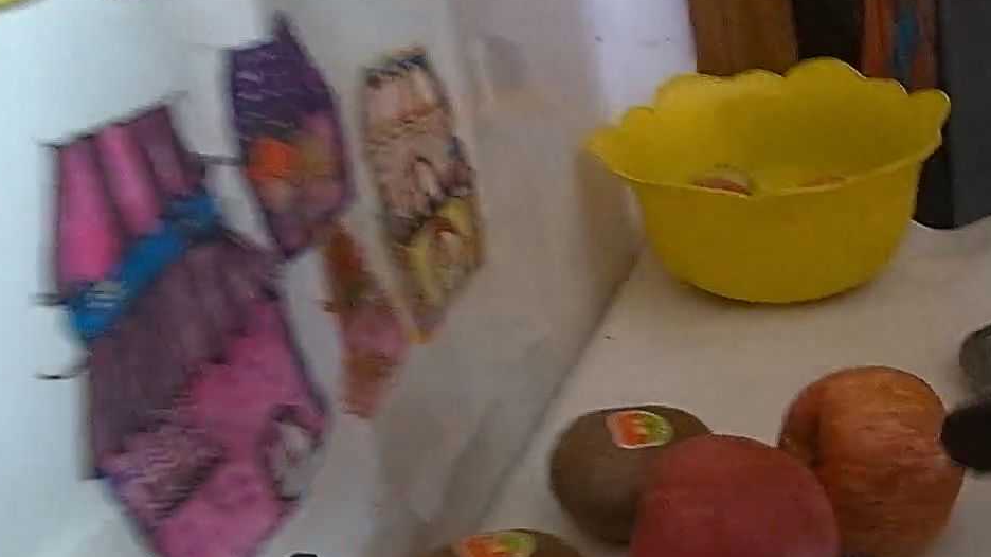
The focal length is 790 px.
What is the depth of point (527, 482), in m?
0.34
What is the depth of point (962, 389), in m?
0.35
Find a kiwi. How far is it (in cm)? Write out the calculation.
Position in the image: (605, 456)
Endpoints: (571, 519), (656, 405)
Apparent size = √((656 - 571)² + (519 - 405)²) = 142 px
True size ≈ 5.2 cm
Distance = focal length × true size / apparent size = 790 × 5.2 / 142 = 28.9 cm
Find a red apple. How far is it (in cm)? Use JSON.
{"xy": [734, 537], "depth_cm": 20.1}
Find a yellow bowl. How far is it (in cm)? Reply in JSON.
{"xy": [833, 145], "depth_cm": 51.6}
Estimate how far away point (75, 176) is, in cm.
13.9
